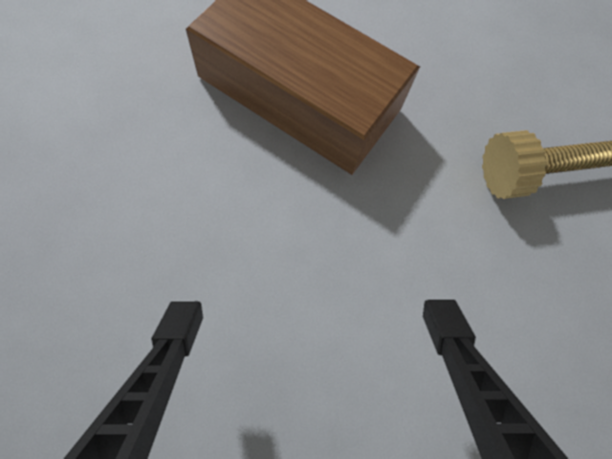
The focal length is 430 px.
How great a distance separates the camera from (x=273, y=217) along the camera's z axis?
188 millimetres

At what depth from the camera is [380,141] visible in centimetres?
20.4

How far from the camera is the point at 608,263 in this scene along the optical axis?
0.19 m

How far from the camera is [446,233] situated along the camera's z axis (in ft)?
0.62

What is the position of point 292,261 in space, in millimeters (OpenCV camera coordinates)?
(-6, 14, 181)

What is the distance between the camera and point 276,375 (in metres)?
0.17

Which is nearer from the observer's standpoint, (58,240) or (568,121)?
(58,240)

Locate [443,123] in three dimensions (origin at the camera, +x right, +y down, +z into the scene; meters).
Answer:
(0.068, -0.052, 0.210)

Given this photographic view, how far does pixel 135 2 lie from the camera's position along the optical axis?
224mm

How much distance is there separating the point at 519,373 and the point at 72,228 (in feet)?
0.64

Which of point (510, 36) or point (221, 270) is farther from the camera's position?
point (510, 36)

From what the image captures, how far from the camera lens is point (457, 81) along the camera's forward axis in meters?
0.22

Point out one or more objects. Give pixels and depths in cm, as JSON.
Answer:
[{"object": "bolt", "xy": [526, 162], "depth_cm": 17.4}, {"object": "block", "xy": [303, 73], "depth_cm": 17.5}]

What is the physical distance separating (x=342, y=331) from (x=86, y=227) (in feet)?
0.38

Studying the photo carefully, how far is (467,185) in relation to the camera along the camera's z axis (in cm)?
19.9

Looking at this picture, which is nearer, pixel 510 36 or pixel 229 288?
pixel 229 288

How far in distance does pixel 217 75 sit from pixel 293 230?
8.0 cm

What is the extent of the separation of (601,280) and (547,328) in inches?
1.39
